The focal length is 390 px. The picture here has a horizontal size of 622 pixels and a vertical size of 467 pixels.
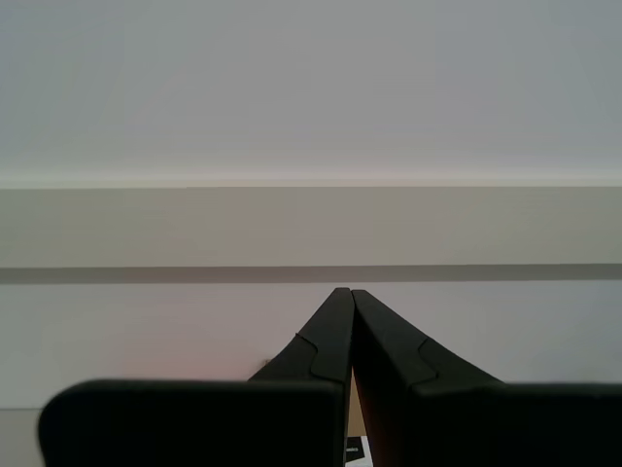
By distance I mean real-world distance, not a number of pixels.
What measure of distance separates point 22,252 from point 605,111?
1.208 feet

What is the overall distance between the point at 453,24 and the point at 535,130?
8.9cm

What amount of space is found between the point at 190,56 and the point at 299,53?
5.5 centimetres

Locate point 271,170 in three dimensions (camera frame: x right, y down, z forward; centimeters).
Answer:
(-2.3, -3.8, 23.0)

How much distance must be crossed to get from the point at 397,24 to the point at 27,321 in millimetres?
305

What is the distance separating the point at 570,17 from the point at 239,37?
17.2 cm

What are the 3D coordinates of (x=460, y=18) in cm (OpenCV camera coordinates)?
(7.6, -10.9, 19.4)

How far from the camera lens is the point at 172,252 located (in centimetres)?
24.5

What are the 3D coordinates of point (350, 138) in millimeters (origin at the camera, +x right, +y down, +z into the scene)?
(23, -56, 226)

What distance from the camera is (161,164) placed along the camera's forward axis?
22.1 cm

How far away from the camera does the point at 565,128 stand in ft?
0.781

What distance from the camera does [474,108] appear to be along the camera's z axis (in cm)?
22.3

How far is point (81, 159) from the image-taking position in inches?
8.44

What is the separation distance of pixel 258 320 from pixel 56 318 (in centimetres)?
14.2

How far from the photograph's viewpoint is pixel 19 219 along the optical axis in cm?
22.1

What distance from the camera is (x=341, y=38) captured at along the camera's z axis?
0.194m

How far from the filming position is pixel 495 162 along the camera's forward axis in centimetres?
24.5

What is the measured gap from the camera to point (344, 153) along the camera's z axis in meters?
0.230
